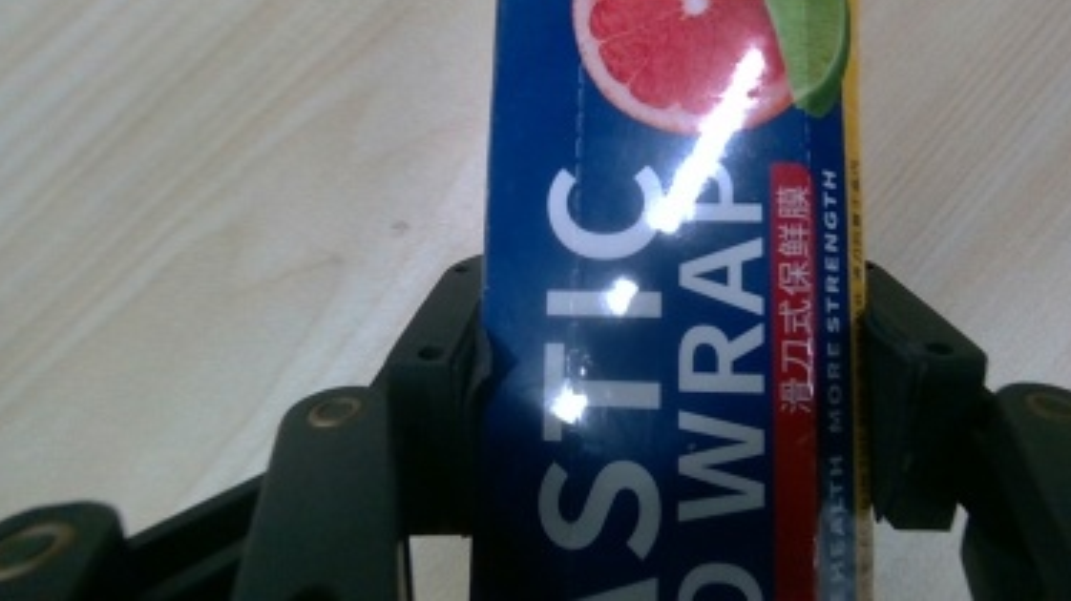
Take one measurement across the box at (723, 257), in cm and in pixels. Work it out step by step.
Real size ≈ 4.2 cm
Edge pixels: (488, 257), (860, 257)
Size in pixels = 860 - 488 = 372 px
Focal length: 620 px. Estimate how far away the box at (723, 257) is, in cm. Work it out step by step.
Distance = focal length * real size / size in pixels = 620 * 4.2 / 372 = 7.0 cm
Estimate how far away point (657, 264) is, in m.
0.07
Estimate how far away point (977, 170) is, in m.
0.14
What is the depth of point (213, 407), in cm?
12.5
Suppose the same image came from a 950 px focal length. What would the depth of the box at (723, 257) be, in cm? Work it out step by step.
Distance = focal length * real size / size in pixels = 950 * 4.2 / 372 = 10.7 cm
